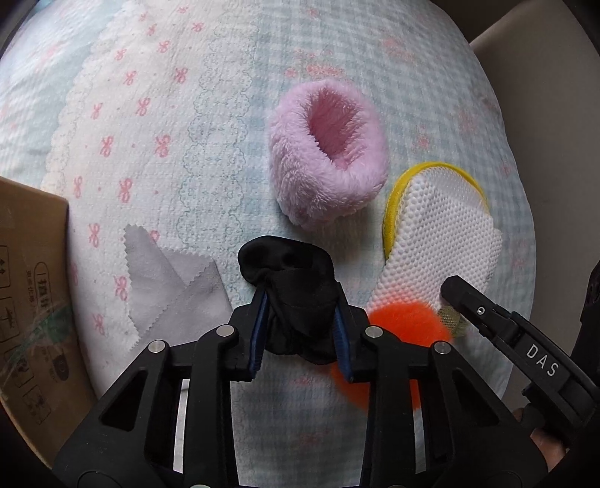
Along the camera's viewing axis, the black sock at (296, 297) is 9.1 cm out.
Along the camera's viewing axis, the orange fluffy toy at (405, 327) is 10.3 cm out.
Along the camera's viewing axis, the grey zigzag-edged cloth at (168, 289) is 11.2 cm out.
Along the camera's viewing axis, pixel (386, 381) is 5.2 cm out.
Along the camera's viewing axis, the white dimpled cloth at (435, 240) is 13.1 cm out.
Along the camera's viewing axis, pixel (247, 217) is 12.9 cm out.
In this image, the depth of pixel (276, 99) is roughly 13.8 cm.
